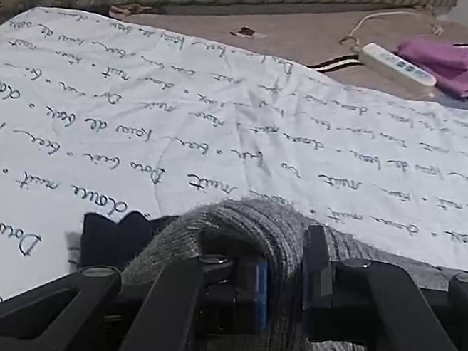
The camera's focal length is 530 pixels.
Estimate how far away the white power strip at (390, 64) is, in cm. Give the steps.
Actual span ≈ 17.6 cm
Edges: (360, 49), (434, 86)
Span in pixels = √((434 - 360)² + (86 - 49)²) = 83 px
Distance = focal length × actual span / span in pixels = 530 × 17.6 / 83 = 112.4 cm
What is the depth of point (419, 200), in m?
0.565
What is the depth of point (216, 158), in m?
0.524
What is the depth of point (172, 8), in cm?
112.1
